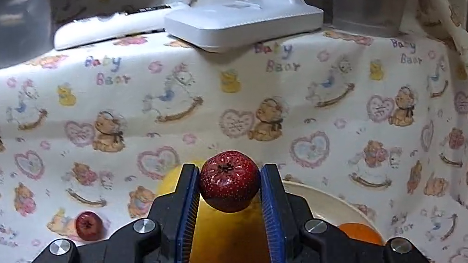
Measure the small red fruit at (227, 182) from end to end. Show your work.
True size ≈ 2.7 cm
Edge pixels: (211, 207), (246, 155)
Apparent size = √((246 − 211)² + (207 − 155)²) = 63 px
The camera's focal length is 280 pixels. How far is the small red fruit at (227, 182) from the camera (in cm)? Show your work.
Distance = focal length × true size ÷ apparent size = 280 × 2.7 ÷ 63 = 12.0 cm
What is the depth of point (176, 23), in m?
0.216
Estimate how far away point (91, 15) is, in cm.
28.6
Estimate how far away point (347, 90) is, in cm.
23.3
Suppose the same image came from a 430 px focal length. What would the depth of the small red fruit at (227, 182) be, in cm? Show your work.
Distance = focal length × true size ÷ apparent size = 430 × 2.7 ÷ 63 = 18.4 cm
